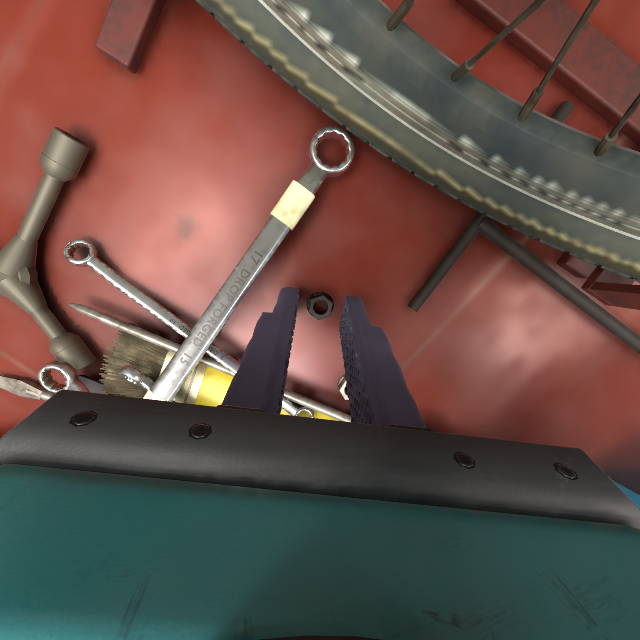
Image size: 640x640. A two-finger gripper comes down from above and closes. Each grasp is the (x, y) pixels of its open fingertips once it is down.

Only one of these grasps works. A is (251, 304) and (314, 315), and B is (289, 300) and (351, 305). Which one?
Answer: B

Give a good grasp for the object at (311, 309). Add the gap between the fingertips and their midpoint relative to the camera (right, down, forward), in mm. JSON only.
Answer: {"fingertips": [[292, 309], [348, 300]], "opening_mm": 38, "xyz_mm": [0, -10, 219]}

